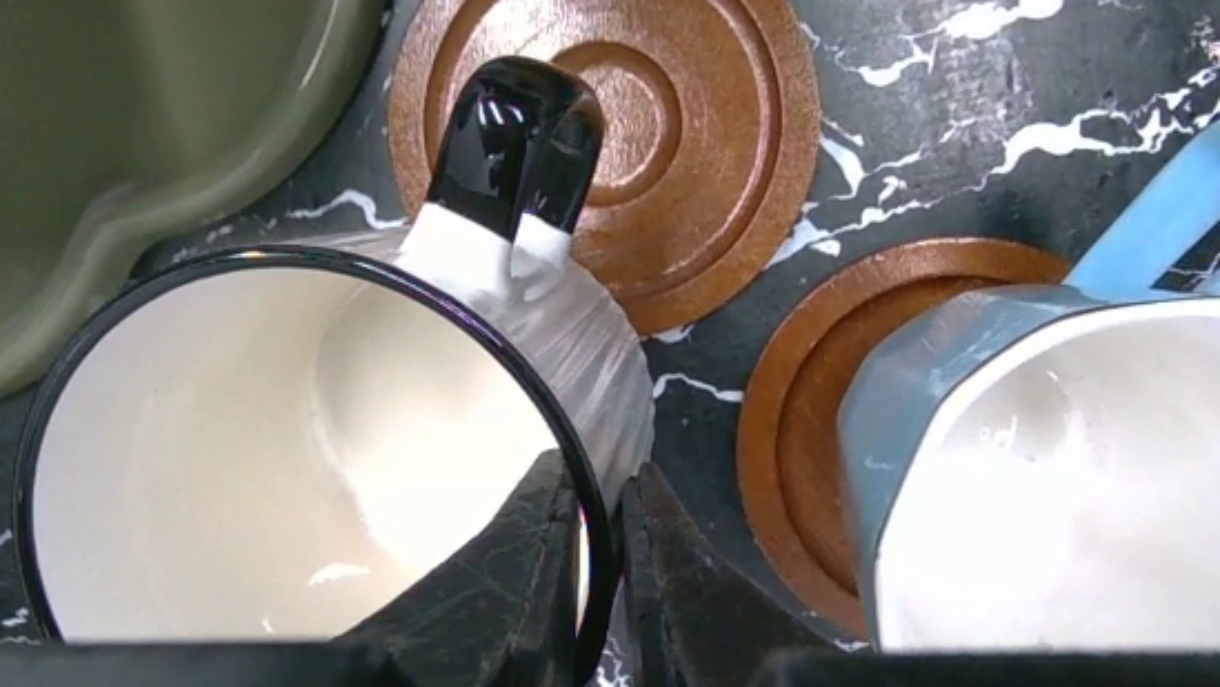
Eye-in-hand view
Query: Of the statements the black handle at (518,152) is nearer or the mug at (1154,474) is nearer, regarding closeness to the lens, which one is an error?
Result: the mug is nearer
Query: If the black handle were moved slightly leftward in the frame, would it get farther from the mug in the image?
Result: yes
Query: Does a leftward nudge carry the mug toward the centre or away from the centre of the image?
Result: toward the centre
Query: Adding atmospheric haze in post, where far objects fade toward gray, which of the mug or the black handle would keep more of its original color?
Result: the black handle
